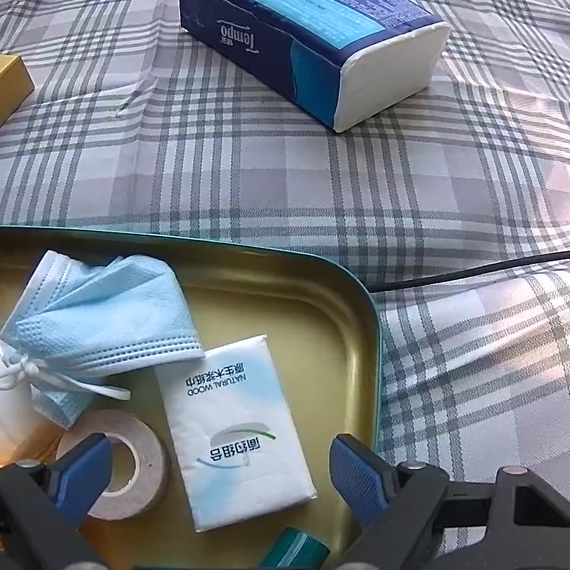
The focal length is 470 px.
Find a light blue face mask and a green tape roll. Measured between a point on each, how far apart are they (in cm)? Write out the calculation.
Light blue face mask: at (80, 325), depth ≈ 18.7 cm
Green tape roll: at (294, 549), depth ≈ 18.0 cm
Difference across the image ≈ 13.0 cm
Depth difference = 18.7 - 18.0 = 0.7 cm
Total distance = √(difference across the image² + depth difference²) = √(13.0² + 0.7²) = 13.0 cm
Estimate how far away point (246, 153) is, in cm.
25.2
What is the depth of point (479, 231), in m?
0.231
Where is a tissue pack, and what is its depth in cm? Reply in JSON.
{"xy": [331, 39], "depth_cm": 20.4}
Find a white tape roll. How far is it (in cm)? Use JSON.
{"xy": [118, 505], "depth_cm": 18.6}
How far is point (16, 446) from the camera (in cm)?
19.6
